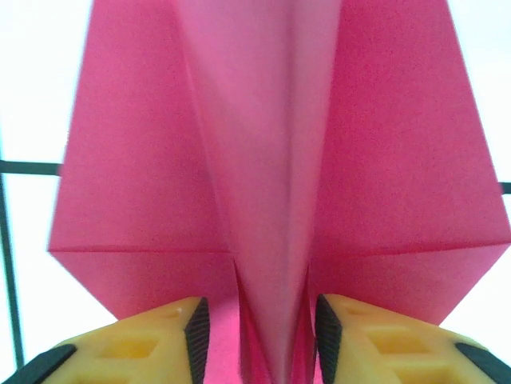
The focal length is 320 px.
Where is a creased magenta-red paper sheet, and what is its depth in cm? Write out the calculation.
Position in the image: (272, 154)
Opposite edges: (59, 192), (499, 192)
Size in the image = 499 − 59 = 440 px
True size ≈ 13.8 cm
Depth = focal length × true size ÷ size in the image = 320 × 13.8 ÷ 440 = 10.0 cm
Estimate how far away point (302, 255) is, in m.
0.098
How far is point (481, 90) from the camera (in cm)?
9.4
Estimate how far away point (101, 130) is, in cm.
9.4
